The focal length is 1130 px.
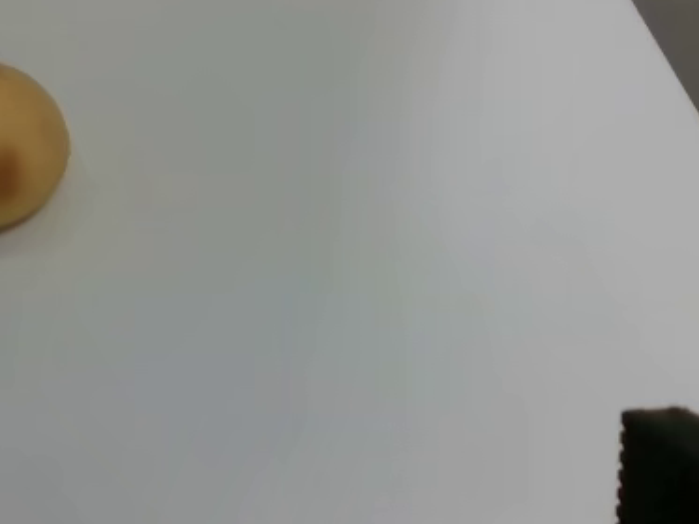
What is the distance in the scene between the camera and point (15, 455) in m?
0.351

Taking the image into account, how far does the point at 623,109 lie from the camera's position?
0.461 m

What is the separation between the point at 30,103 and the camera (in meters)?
0.388

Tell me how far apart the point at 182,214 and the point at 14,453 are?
0.366ft

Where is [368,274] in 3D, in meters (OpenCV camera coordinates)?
(0.007, 0.004, 0.403)

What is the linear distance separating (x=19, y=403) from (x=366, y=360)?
11.6 cm

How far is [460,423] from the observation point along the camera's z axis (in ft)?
1.204

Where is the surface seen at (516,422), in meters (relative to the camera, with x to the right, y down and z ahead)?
(0.053, 0.051, 0.369)

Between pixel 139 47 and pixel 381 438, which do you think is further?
pixel 139 47

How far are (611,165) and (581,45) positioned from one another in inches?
2.67

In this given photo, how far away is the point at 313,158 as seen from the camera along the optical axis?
436mm

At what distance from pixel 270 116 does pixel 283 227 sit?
0.190 ft

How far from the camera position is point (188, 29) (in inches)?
18.91

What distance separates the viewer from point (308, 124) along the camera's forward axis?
0.448 metres

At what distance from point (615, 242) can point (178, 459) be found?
0.177m

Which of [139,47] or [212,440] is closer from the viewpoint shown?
[212,440]

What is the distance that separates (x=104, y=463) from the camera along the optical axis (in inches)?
13.81

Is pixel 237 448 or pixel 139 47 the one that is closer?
pixel 237 448

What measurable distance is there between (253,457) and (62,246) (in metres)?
0.112

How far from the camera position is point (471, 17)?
1.614 ft

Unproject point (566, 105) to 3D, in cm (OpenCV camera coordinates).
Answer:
(8.6, -6.2, 46.0)
